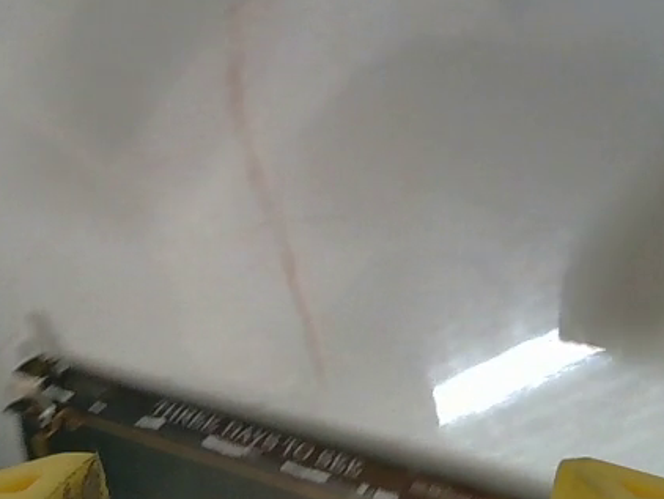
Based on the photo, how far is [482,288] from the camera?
10.8cm

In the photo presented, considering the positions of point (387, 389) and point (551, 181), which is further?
point (387, 389)

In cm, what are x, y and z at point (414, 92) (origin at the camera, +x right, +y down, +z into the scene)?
(1.3, -2.4, 9.7)

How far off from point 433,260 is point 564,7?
0.146 ft

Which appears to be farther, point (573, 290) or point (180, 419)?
point (180, 419)

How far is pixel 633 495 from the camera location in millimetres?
78

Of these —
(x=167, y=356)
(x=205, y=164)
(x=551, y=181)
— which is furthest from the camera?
(x=167, y=356)

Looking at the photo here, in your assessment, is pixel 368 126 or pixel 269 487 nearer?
pixel 368 126

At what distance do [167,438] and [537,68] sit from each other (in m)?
0.11

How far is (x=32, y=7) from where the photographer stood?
0.373ft

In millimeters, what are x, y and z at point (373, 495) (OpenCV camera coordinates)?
(9, 52, 129)

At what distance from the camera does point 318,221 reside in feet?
0.37

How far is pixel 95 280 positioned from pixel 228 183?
4.6 centimetres

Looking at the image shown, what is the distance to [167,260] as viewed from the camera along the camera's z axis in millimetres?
130

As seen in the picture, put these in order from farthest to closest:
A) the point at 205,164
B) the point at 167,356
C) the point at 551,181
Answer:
the point at 167,356 → the point at 205,164 → the point at 551,181

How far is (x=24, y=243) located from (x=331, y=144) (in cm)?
8.2

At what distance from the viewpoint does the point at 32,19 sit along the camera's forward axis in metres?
0.12

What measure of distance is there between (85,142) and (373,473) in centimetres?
9.1

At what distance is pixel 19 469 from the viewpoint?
8.3cm

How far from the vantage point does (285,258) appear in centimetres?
11.9

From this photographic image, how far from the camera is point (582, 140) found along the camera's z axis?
0.301 ft

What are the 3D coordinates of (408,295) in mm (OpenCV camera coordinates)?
(14, 8, 114)
